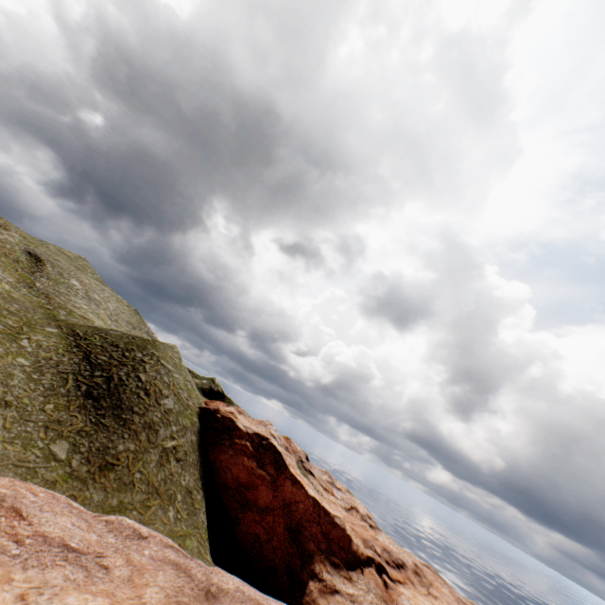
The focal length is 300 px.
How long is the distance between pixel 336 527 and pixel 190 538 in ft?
54.7

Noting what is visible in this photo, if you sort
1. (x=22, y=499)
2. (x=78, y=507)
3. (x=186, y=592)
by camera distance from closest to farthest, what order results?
1. (x=22, y=499)
2. (x=186, y=592)
3. (x=78, y=507)

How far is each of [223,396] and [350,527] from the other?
3015 centimetres

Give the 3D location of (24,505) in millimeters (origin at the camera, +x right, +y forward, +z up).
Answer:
(-14121, 15344, -10285)

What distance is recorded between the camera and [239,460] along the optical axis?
33281 millimetres

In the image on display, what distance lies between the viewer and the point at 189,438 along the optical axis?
31.6 m

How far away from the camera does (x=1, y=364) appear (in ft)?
76.4

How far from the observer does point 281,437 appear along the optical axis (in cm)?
5062

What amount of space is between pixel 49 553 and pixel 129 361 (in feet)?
65.9

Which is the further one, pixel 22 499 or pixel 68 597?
pixel 22 499

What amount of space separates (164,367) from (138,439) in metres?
9.62

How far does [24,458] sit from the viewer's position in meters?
19.1

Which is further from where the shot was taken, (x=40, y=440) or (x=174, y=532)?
(x=174, y=532)

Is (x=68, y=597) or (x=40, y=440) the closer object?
(x=68, y=597)

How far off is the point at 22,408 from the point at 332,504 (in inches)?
1612

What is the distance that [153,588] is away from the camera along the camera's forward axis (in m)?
15.8

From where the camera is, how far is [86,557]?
49.4 feet

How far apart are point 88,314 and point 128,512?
1429 inches

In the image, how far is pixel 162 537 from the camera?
20.1 meters

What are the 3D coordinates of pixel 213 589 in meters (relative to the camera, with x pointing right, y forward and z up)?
(-5.38, 18.20, -17.26)

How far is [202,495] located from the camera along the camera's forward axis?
28703 mm

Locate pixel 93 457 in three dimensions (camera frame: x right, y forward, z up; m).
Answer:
(-15.59, 22.52, -11.50)

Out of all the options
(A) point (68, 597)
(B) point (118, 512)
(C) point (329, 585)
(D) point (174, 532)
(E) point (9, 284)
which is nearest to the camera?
(A) point (68, 597)
